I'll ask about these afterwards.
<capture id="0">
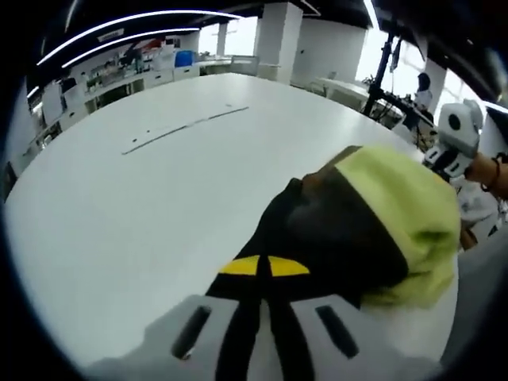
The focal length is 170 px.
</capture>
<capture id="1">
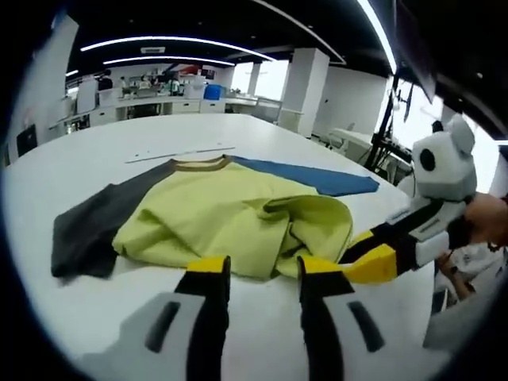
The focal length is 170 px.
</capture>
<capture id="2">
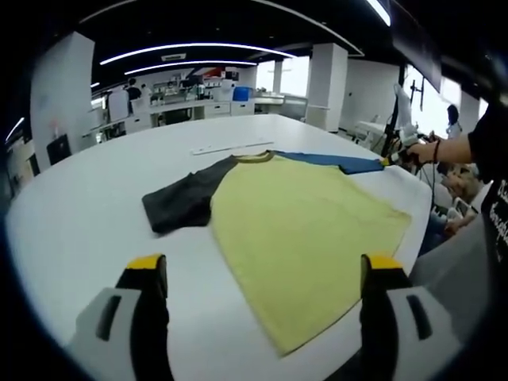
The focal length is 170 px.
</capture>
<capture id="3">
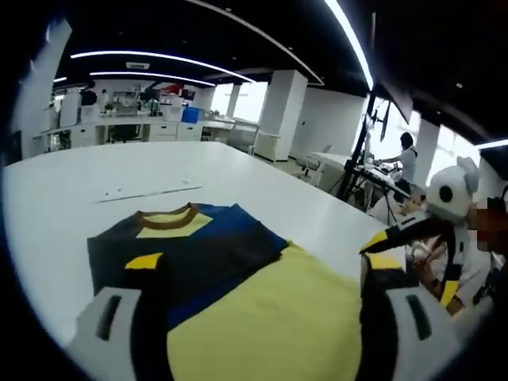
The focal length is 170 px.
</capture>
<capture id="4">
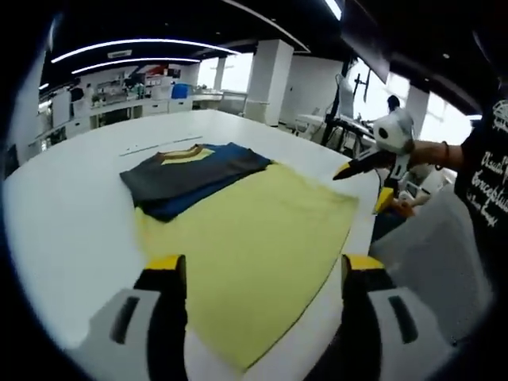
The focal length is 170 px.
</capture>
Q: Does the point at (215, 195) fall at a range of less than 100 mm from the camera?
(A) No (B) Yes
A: A
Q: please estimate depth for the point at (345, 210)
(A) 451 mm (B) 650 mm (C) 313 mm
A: C
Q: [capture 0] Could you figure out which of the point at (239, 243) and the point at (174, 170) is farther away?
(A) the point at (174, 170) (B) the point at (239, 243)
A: A
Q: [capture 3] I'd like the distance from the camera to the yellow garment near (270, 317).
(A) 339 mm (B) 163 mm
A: B
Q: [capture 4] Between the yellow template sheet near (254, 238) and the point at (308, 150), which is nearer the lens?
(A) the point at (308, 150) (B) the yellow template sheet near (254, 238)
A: B
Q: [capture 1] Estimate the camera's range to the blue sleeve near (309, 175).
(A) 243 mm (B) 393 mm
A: B
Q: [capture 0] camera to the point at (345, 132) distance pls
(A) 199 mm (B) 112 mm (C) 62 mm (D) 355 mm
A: D
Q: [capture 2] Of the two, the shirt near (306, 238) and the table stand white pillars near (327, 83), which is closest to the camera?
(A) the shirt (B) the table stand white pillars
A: A
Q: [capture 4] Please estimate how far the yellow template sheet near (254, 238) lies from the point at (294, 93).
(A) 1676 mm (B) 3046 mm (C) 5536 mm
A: C
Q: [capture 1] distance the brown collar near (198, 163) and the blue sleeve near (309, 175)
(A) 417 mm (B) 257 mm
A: B
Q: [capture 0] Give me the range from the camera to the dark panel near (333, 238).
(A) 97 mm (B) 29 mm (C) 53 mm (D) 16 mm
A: A
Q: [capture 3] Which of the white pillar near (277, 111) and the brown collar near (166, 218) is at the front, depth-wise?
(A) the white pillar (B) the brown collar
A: B
